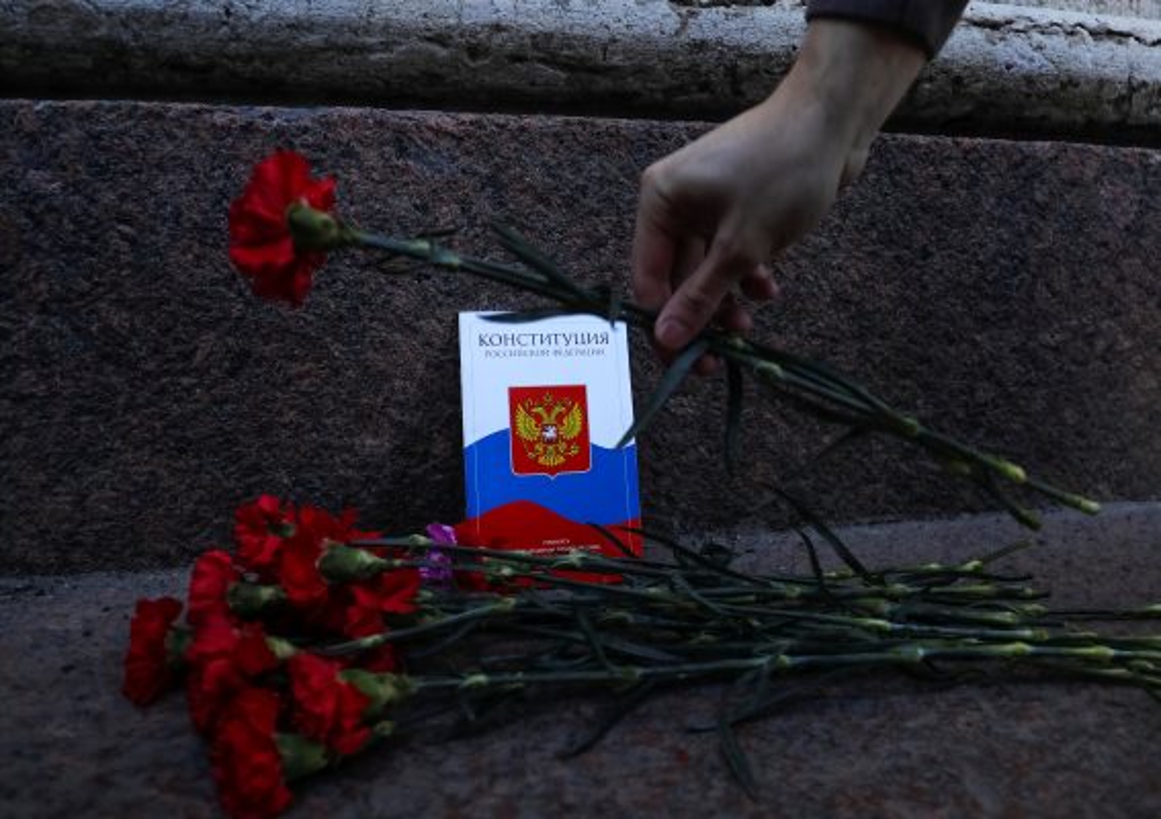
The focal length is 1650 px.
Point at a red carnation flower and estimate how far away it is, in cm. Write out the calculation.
Location: (271, 228)
Edges: (271, 299), (283, 152)
Size in pixels = √((283 - 271)² + (299 - 152)²) = 147 px
Real size ≈ 7.8 cm
Depth = focal length · real size / size in pixels = 1650 · 7.8 / 147 = 87.6 cm
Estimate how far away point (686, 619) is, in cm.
108.7
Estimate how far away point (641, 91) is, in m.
1.564
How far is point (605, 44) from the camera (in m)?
1.541
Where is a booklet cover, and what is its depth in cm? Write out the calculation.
Location: (547, 435)
Edges: (535, 322), (560, 551)
Size in pixels = √((560 - 535)² + (551 - 322)²) = 230 px
Real size ≈ 19.7 cm
Depth = focal length · real size / size in pixels = 1650 · 19.7 / 230 = 141.3 cm
